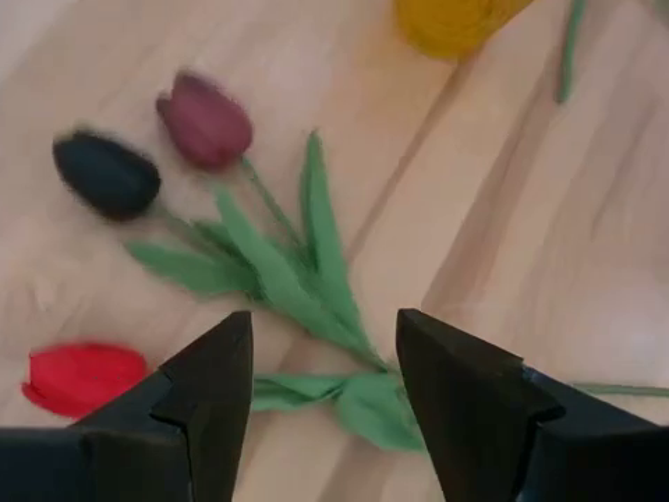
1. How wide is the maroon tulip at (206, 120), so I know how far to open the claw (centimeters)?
~4.3 centimeters
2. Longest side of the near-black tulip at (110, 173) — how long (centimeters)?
~4.7 centimeters
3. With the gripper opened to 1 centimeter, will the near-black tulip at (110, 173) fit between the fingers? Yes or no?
no
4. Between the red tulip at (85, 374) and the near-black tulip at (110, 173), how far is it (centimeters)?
~8.4 centimeters
